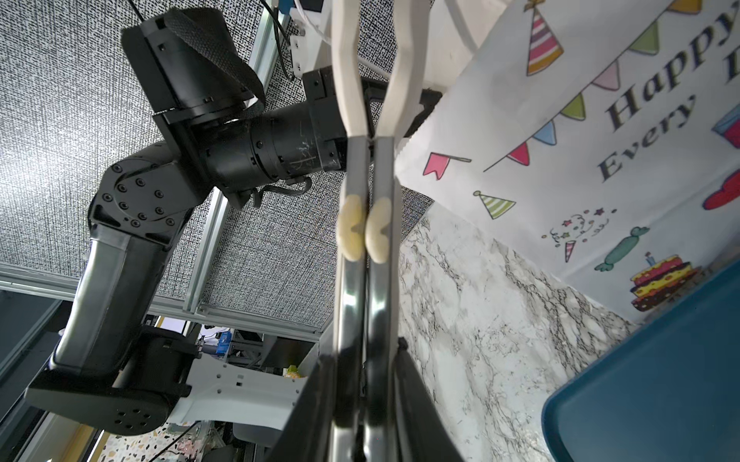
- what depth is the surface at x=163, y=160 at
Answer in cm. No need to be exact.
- Approx. 20 centimetres.
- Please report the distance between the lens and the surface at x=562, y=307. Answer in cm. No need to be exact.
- Approx. 29 centimetres.
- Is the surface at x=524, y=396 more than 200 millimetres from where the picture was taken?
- Yes.
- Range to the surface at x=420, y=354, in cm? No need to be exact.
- Approx. 45 centimetres.
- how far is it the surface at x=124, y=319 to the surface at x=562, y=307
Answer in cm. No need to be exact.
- Approx. 45 centimetres.
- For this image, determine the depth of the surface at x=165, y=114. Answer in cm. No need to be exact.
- Approx. 19 centimetres.
